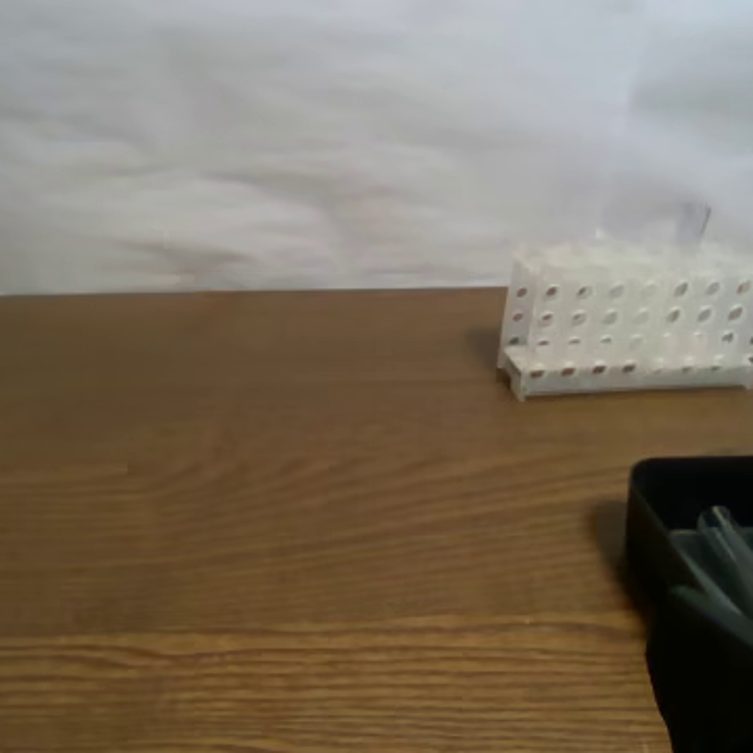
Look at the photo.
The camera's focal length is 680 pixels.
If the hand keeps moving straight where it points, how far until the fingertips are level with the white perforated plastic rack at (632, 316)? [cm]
36 centimeters more.
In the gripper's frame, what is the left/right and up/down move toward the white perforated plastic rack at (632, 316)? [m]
Aligning the claw with the white perforated plastic rack at (632, 316) in the gripper's frame takes 0.19 meters to the right and 0.09 meters down.
